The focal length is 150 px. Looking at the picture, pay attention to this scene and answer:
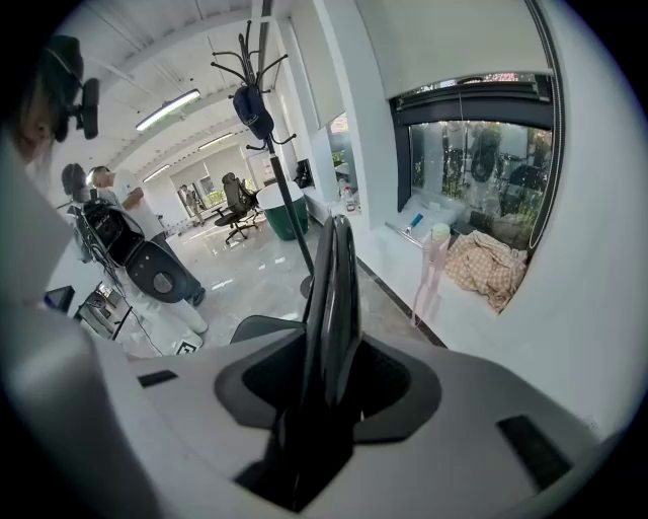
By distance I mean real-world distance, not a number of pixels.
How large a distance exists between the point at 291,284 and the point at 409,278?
976 mm

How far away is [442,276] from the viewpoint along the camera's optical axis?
1.779 feet

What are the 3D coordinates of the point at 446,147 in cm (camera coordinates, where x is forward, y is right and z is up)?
(57.0, 61.2, 57.9)

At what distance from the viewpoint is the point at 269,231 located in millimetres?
2496

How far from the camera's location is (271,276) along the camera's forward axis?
150.5cm

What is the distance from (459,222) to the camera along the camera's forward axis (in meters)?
0.642

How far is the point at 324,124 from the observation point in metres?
1.109

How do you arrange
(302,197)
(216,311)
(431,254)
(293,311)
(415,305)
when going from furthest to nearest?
(302,197) → (216,311) → (293,311) → (415,305) → (431,254)

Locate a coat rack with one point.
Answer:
(254, 102)

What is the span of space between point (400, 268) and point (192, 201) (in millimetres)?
5825

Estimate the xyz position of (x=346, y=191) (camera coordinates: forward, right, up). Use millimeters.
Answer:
(1124, 143, 527)

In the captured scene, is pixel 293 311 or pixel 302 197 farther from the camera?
pixel 302 197

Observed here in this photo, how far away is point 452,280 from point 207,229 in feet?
17.544

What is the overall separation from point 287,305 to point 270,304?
6.23 inches

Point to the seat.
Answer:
(258, 329)

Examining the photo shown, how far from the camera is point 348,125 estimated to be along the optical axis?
64.1cm

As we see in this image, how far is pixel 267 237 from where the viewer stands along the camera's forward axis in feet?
7.626

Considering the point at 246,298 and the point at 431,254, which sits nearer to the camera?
the point at 431,254

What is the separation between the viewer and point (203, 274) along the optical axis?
1843mm
